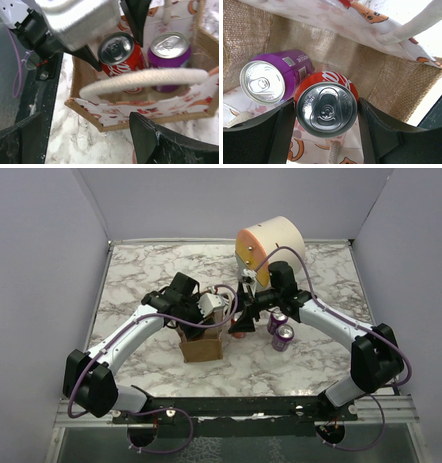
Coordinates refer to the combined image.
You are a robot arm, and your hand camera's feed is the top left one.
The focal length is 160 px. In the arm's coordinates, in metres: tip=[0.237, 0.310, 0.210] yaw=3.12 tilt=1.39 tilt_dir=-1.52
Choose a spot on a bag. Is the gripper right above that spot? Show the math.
Bag: at (96, 114)
Spot straight below the gripper: (122, 147)
Offset right in the picture ≈ -0.021 m
Offset up in the picture ≈ 0.038 m
Picture right, in the arm's axes = (cos(yaw), sin(yaw)) = (cos(3.12), sin(3.12)) = (-1.000, 0.022)
Picture up, in the arm's axes = (-sin(yaw), cos(yaw)) = (-0.022, -1.000)
Move = offset right · picture right + offset up · picture up = -0.021 · (-1.000, 0.022) + 0.038 · (-0.022, -1.000) = (0.020, -0.038) m
Target = tip + move = (0.237, 0.310) + (0.020, -0.038) = (0.257, 0.272) m
Distance to move = √(0.020² + (-0.038)²) = 0.043 m
Lined up (within 0.02 m)? 0.043 ≥ 0.02, so no
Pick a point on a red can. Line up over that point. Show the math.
Red can: at (118, 51)
Spot straight below the gripper: (122, 147)
Offset right in the picture ≈ 0.034 m (measured parallel to the ground, though from here the point appears left of the landing spot)
Offset up in the picture ≈ 0.101 m
Picture right, in the arm's axes = (cos(yaw), sin(yaw)) = (cos(3.12), sin(3.12)) = (-1.000, 0.022)
Picture up, in the arm's axes = (-sin(yaw), cos(yaw)) = (-0.022, -1.000)
Move = offset right · picture right + offset up · picture up = 0.034 · (-1.000, 0.022) + 0.101 · (-0.022, -1.000) = (-0.036, -0.100) m
Target = tip + move = (0.237, 0.310) + (-0.036, -0.100) = (0.201, 0.210) m
Distance to move = √((-0.036)² + (-0.100)²) = 0.106 m
Already lined up (within 0.02 m)? 0.106 ≥ 0.02, so no
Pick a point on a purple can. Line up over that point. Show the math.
Purple can: at (169, 47)
Spot straight below the gripper: (122, 147)
Offset right in the picture ≈ 0.108 m
Offset up in the picture ≈ 0.122 m
Picture right, in the arm's axes = (cos(yaw), sin(yaw)) = (cos(3.12), sin(3.12)) = (-1.000, 0.022)
Picture up, in the arm's axes = (-sin(yaw), cos(yaw)) = (-0.022, -1.000)
Move = offset right · picture right + offset up · picture up = 0.108 · (-1.000, 0.022) + 0.122 · (-0.022, -1.000) = (-0.111, -0.120) m
Target = tip + move = (0.237, 0.310) + (-0.111, -0.120) = (0.126, 0.190) m
Distance to move = √((-0.111)² + (-0.120)²) = 0.163 m
Already lined up (within 0.02 m)? 0.163 ≥ 0.02, so no
